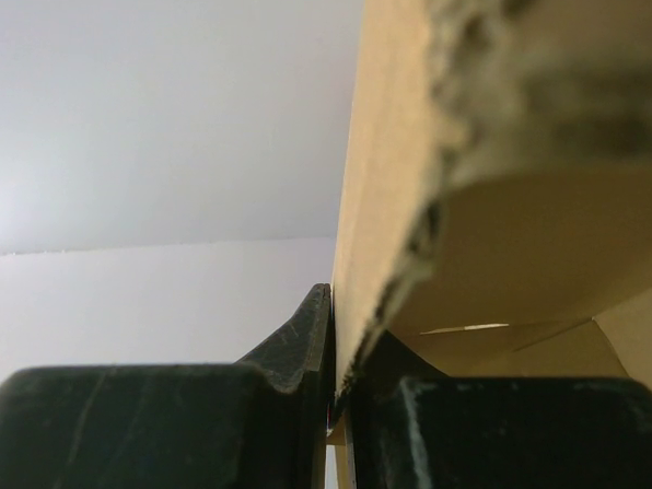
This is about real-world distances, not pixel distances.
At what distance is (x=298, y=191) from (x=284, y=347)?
72.7 cm

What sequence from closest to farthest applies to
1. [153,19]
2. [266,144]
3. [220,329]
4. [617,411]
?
[617,411], [153,19], [266,144], [220,329]

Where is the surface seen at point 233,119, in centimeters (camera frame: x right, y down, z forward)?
(-13.7, -18.6, 64.3)

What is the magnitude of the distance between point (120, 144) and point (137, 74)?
13.9cm

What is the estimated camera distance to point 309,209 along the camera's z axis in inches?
33.86

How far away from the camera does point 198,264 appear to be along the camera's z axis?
90.2 cm

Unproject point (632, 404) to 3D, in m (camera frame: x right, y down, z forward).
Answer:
(0.023, 0.012, 0.031)

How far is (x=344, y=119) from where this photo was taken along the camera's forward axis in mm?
666

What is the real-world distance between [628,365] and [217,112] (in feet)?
1.881

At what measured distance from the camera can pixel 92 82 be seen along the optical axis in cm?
56.6

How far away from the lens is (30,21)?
0.493 metres

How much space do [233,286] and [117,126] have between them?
14.80 inches

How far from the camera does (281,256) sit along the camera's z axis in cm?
92.4

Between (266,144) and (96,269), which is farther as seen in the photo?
(96,269)

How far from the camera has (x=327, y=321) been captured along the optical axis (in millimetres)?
124

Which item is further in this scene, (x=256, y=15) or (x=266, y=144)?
(x=266, y=144)

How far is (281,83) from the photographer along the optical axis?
0.596 metres
